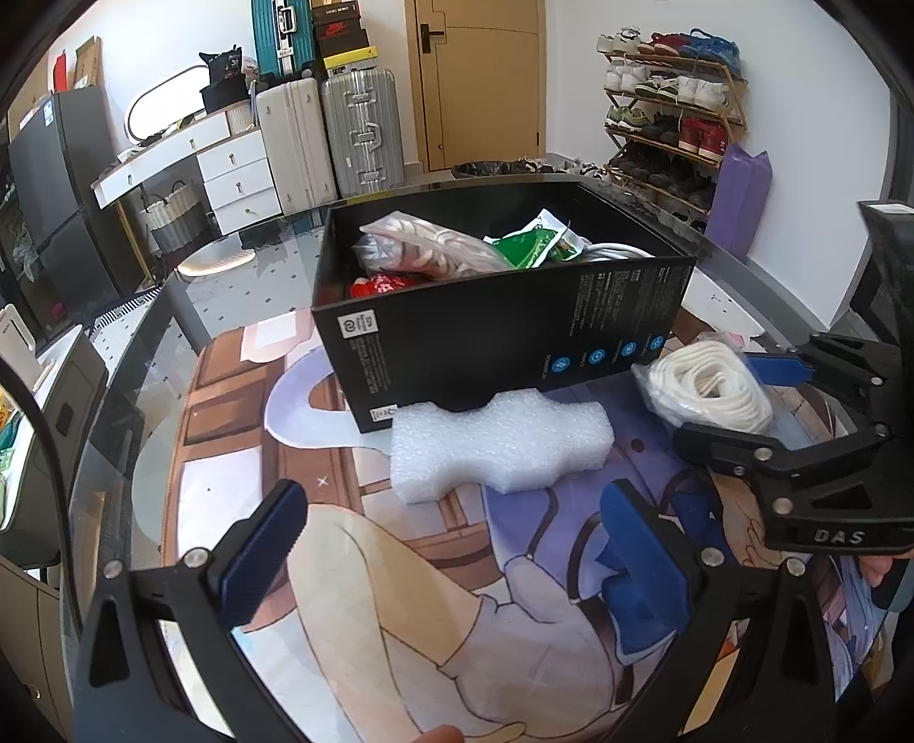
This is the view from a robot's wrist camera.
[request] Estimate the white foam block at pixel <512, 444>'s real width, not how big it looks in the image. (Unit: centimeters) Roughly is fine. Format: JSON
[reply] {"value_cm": 4}
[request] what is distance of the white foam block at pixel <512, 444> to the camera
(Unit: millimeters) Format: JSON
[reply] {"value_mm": 133}
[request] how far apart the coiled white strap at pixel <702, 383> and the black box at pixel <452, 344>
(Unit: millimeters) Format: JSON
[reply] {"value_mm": 131}
